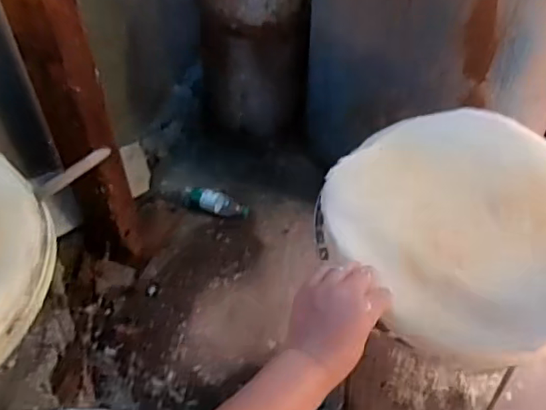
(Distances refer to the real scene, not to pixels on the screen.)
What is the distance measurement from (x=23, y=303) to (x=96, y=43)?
1152 millimetres

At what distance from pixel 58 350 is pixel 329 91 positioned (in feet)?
3.74

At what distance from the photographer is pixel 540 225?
641 mm

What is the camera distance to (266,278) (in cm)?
165.9

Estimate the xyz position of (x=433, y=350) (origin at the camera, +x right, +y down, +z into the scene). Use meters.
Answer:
(0.176, 0.156, 0.584)

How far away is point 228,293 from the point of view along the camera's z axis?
5.422ft

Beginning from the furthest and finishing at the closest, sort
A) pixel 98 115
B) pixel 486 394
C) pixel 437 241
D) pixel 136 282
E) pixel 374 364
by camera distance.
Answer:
pixel 136 282 → pixel 98 115 → pixel 374 364 → pixel 486 394 → pixel 437 241

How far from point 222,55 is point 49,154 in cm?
71.0

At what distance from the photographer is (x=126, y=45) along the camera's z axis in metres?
1.77

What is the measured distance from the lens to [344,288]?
0.52 meters

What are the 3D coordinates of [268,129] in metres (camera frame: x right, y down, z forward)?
(-0.008, -0.286, 2.024)

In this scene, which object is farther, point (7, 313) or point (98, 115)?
point (98, 115)

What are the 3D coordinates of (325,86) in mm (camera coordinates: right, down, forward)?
(172, -378, 1680)

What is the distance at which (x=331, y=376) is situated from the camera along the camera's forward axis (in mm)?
481

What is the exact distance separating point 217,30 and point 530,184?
1.36m

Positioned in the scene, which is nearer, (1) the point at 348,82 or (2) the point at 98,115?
(2) the point at 98,115

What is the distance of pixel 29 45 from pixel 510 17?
106.7 cm

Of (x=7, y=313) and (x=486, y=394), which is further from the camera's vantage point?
(x=486, y=394)

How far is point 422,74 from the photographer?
1.40 m

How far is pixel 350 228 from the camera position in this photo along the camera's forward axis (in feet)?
2.05

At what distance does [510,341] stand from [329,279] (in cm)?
21.2

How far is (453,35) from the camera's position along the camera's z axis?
1.27 meters

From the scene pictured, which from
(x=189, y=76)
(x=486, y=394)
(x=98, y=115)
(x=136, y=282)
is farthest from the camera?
(x=189, y=76)
